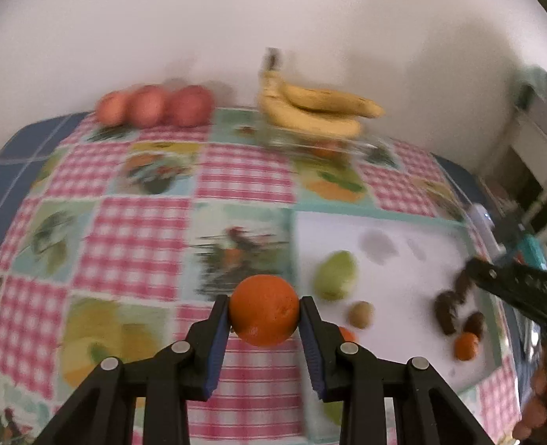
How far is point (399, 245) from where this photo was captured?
28.5 centimetres

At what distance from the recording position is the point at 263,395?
0.541 feet

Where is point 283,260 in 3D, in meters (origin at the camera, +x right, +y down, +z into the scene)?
(0.010, 0.040, 0.249)

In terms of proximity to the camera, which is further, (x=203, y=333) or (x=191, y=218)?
(x=191, y=218)

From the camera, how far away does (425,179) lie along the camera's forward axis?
421 millimetres

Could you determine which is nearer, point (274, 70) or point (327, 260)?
point (327, 260)

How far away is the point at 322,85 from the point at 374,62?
0.119 meters

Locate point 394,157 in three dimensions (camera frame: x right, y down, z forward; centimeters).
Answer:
(24.7, -13.5, 43.8)

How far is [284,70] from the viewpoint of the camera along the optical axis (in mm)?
388

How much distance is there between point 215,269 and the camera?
22.9 centimetres

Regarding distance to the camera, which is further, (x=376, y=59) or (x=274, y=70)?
(x=376, y=59)

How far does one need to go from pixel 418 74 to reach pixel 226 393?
2.001 ft

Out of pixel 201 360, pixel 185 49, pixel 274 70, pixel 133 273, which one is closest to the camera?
pixel 201 360

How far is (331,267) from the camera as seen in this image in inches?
8.30

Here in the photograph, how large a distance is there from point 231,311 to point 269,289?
2.0cm

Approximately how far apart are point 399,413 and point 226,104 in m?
0.502

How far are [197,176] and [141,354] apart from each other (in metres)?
0.219

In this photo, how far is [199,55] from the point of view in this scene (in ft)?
1.161

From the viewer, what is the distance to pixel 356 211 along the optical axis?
272 mm

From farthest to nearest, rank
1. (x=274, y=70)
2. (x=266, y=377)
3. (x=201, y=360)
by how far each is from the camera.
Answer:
(x=274, y=70), (x=266, y=377), (x=201, y=360)

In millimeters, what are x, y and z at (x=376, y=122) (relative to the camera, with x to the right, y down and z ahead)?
(226, -220, 464)

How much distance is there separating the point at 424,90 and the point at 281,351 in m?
0.557

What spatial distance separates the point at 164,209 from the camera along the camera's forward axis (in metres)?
0.258
